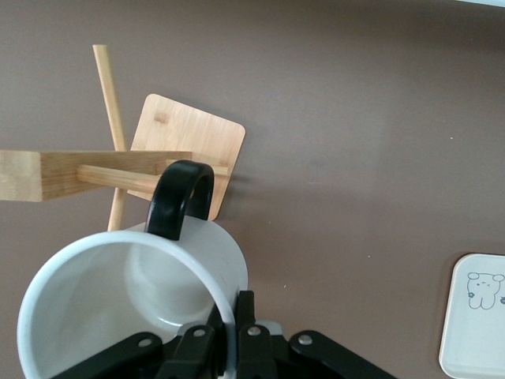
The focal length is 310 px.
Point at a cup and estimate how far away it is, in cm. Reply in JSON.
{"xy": [113, 286], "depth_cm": 17.9}
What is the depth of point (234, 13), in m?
0.458
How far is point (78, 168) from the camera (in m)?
0.202
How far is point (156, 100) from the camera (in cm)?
47.0
